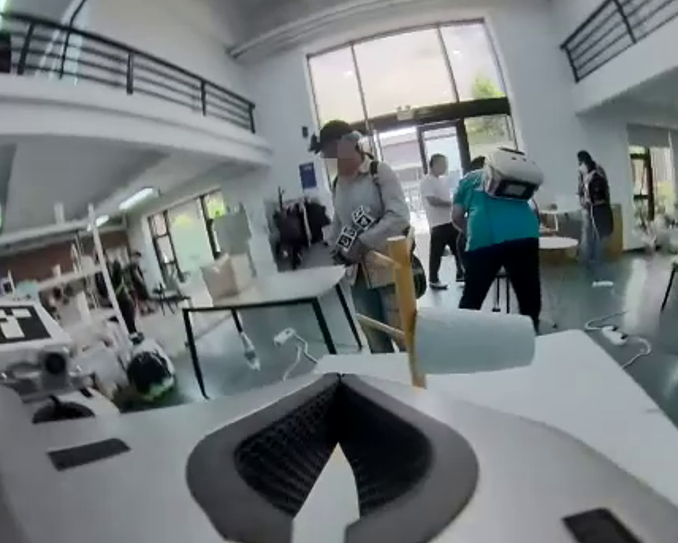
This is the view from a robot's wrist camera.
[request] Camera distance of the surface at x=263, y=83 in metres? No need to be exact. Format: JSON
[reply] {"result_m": 3.6}
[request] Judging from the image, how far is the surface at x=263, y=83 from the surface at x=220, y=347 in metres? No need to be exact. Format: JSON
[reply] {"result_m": 4.4}
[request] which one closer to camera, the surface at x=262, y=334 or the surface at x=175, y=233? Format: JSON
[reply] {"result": "surface at x=262, y=334"}
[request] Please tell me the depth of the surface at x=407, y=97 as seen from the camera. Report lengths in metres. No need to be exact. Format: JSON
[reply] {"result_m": 3.4}
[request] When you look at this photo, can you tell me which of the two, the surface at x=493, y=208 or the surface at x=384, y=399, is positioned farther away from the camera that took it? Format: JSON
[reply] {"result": "surface at x=493, y=208"}
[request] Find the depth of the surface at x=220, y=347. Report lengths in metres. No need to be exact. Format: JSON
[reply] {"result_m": 2.5}
